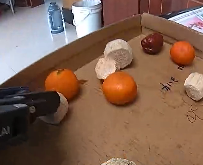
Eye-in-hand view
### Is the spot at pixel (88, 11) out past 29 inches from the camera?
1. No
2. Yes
2

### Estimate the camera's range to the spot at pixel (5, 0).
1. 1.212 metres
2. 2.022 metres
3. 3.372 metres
3

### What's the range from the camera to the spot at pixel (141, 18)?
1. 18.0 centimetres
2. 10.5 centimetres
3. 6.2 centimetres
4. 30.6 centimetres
4

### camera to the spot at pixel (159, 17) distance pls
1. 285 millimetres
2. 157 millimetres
1

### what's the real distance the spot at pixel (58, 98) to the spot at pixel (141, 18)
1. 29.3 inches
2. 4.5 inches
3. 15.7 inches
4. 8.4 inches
4

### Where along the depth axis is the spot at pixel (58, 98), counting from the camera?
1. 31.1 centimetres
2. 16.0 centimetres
2

